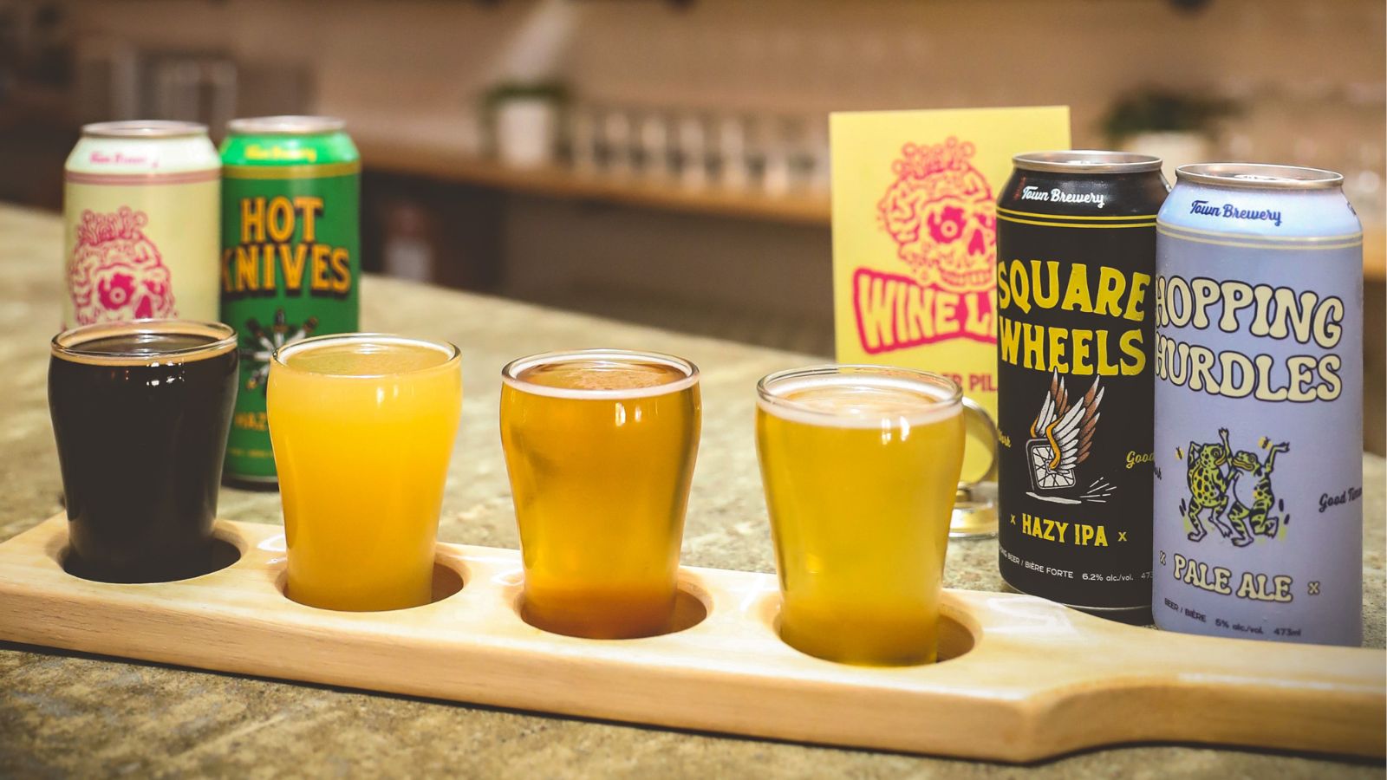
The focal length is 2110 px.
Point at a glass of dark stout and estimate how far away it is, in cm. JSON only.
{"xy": [143, 445], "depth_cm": 72.7}
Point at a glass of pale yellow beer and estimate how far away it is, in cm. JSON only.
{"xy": [859, 507], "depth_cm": 66.4}
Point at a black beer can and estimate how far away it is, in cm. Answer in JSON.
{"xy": [1077, 376], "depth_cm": 71.1}
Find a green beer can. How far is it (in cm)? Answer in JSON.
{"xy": [284, 256], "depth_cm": 87.3}
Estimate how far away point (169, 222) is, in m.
0.849
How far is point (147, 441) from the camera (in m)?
0.727
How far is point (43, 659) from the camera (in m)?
0.717
